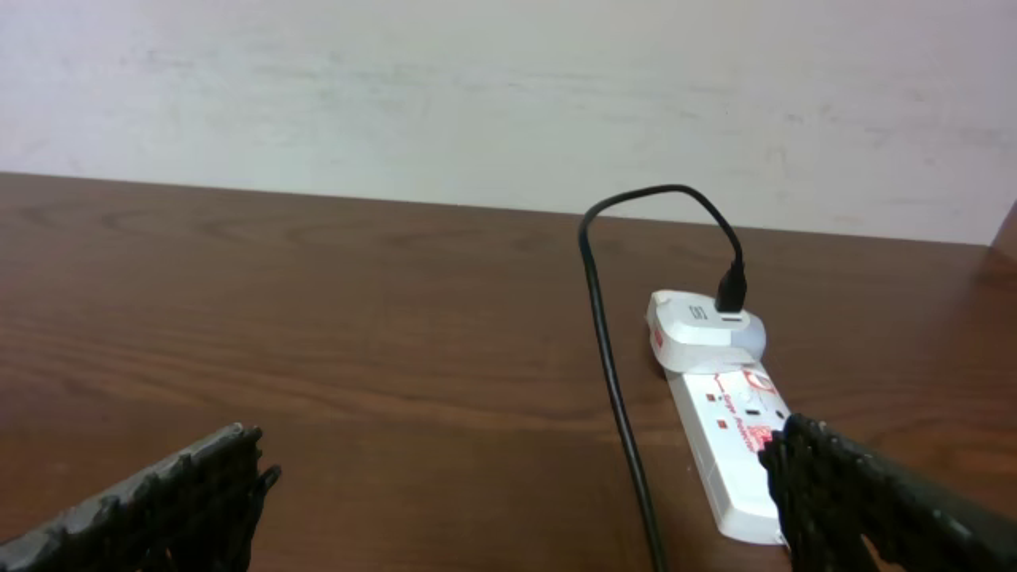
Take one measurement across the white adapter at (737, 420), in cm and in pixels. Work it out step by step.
Actual size ≈ 16.4 cm
Endpoints: (691, 293), (781, 539)
Size in the image = √((781 − 691)² + (539 − 293)²) = 262 px
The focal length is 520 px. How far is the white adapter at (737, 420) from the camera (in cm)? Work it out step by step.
Distance = focal length × actual size ÷ size in the image = 520 × 16.4 ÷ 262 = 32.5 cm
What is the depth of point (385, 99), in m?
0.555
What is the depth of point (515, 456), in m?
0.297
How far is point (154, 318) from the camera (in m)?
0.393
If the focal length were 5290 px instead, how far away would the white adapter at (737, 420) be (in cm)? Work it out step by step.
Distance = focal length × actual size ÷ size in the image = 5290 × 16.4 ÷ 262 = 331.1 cm
